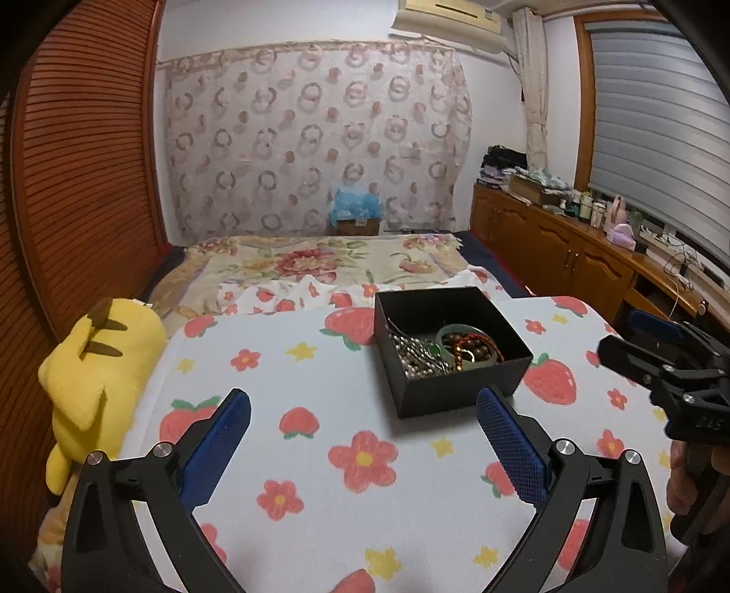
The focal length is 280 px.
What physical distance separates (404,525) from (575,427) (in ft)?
0.657

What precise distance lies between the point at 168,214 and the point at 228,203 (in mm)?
536

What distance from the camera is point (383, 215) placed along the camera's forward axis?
2076 mm

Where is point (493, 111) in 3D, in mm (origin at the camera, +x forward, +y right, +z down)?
(1676, 1047, -1609)

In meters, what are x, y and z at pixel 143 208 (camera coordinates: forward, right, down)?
(0.818, -0.895, -0.414)

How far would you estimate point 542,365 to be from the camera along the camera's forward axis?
0.947 ft

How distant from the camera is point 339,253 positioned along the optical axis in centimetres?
123.8

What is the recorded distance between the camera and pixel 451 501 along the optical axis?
0.170 meters

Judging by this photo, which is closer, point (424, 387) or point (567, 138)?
point (424, 387)

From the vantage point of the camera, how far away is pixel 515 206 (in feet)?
5.316

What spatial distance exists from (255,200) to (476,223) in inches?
69.64

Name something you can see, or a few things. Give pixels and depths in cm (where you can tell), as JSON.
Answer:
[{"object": "green bangle", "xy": [456, 329]}, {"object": "pearl necklace", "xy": [413, 361]}, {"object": "black open box", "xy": [470, 388], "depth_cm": 22.7}, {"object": "flowered bed", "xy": [320, 260], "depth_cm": 118.0}, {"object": "wooden cabinet", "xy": [570, 247], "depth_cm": 119.2}, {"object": "yellow plush toy", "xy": [101, 370]}]

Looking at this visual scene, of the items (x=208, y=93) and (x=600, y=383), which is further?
(x=208, y=93)

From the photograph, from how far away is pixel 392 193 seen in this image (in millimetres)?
2007

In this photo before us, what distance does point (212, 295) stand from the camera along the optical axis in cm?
85.5

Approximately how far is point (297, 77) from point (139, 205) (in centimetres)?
141.5

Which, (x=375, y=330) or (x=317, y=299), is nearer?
(x=375, y=330)

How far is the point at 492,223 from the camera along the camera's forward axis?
1930 mm
